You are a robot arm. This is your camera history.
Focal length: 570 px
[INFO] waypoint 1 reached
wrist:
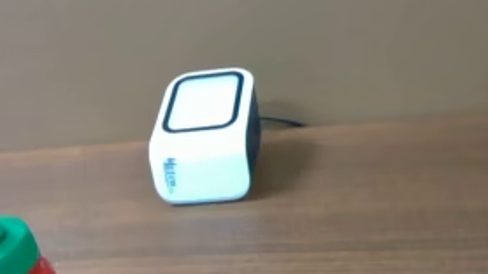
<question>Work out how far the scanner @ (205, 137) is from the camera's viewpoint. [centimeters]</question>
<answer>51.1 centimeters</answer>
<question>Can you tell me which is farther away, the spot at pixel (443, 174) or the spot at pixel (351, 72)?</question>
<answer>the spot at pixel (351, 72)</answer>
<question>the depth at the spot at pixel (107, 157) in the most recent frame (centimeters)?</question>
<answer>66.8 centimeters</answer>
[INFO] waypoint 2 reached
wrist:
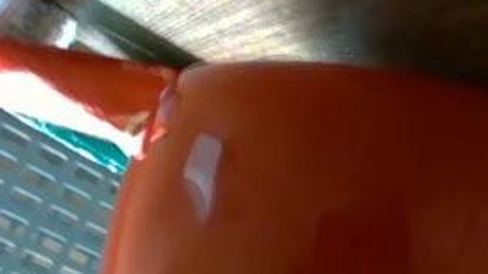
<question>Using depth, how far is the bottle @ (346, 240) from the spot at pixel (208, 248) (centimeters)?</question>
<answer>1.6 centimeters</answer>
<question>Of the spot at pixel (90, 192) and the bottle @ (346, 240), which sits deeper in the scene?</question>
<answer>the spot at pixel (90, 192)</answer>
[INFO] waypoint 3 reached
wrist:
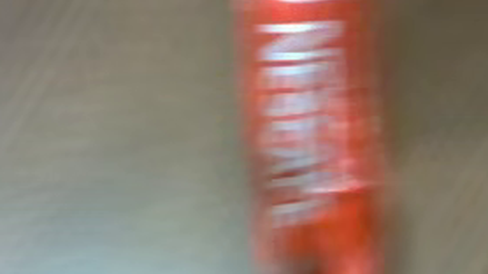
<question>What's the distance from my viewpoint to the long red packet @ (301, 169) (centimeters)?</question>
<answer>13.9 centimeters</answer>
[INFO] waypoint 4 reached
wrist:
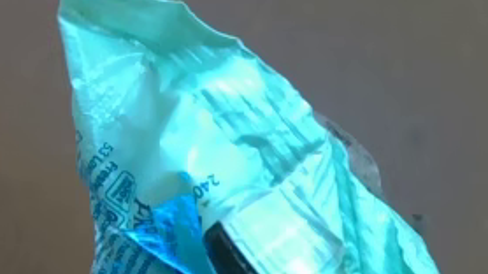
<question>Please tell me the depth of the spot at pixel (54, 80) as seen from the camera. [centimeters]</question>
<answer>21.8 centimeters</answer>
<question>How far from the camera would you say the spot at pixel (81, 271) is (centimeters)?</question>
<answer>23.7 centimeters</answer>
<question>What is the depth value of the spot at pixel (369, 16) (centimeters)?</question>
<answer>18.9 centimeters</answer>
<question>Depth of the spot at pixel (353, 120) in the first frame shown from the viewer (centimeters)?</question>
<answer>62.7 centimeters</answer>
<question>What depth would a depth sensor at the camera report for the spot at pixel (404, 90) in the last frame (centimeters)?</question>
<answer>19.3 centimeters</answer>
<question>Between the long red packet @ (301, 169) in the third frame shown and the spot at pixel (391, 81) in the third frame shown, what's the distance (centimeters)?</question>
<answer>3.0 centimeters</answer>
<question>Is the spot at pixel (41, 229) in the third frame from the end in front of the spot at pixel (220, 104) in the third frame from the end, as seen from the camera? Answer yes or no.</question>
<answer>no</answer>
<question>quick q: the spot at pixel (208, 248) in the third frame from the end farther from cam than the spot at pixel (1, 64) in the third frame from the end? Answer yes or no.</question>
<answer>no</answer>
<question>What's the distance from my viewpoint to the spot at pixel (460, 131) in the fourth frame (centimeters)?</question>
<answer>19.2 centimeters</answer>
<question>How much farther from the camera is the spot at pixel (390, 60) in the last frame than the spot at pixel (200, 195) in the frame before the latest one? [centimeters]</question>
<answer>4.3 centimeters</answer>
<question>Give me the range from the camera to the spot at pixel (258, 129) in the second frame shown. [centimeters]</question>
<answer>6.7 centimeters</answer>
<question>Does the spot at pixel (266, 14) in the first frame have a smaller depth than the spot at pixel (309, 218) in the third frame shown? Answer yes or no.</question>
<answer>no</answer>
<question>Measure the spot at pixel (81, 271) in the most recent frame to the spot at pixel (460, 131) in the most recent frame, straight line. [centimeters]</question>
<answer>15.7 centimeters</answer>
